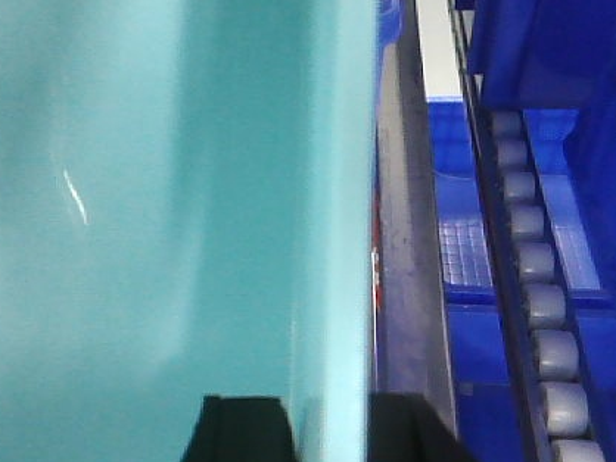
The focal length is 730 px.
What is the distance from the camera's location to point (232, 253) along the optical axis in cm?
24.0

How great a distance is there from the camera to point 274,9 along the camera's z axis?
0.241m

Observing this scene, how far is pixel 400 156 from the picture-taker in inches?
20.39

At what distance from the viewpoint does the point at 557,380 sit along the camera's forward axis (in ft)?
1.409

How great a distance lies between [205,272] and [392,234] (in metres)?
0.260

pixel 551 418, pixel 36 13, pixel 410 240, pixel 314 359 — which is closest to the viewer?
pixel 314 359

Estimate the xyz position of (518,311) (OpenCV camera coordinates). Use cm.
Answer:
(13.3, 5.1, 46.2)

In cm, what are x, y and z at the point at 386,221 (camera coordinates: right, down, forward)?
(5.3, -0.6, 48.9)

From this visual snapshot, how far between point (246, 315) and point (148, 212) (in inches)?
1.84

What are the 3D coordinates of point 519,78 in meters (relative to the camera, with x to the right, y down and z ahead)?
(0.173, -0.125, 0.604)

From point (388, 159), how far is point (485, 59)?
14.7 cm

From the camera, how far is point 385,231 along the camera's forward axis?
0.485 metres

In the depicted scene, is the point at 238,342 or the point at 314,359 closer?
the point at 314,359

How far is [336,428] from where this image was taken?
91 millimetres

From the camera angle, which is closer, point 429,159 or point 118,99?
point 118,99

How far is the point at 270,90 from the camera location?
0.799 feet

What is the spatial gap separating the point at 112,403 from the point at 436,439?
0.153 meters

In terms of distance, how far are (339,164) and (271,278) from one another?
5.13 inches

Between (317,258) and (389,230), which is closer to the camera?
(317,258)

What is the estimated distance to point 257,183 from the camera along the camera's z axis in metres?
0.242

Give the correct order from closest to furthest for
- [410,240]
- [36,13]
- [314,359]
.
[314,359]
[36,13]
[410,240]

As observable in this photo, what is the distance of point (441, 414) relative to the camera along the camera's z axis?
1.342 feet

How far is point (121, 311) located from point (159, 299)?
0.041 ft
